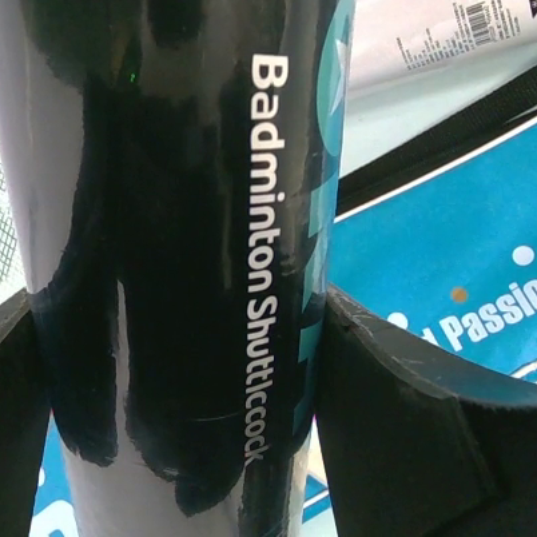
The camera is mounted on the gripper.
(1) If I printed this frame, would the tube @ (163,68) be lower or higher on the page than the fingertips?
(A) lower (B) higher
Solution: (B) higher
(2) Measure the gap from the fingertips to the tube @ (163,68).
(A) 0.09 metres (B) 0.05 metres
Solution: (A) 0.09 metres
